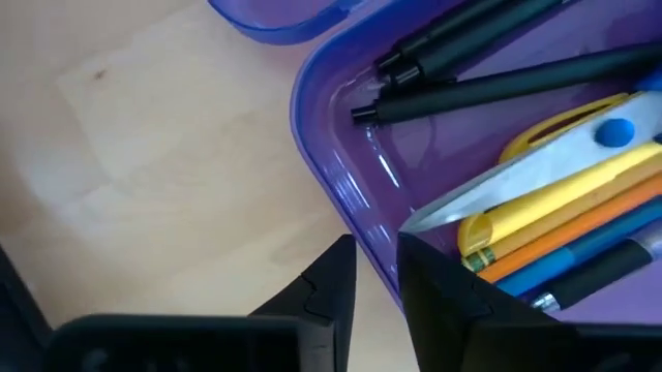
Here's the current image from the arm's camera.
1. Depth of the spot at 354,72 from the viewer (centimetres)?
roughly 13.0 centimetres
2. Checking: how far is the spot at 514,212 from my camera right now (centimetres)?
roughly 12.3 centimetres
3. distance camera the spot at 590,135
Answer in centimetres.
roughly 11.7 centimetres
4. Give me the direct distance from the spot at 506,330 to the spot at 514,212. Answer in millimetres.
roughly 88 millimetres
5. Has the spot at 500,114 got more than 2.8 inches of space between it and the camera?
yes
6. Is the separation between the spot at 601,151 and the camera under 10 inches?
yes
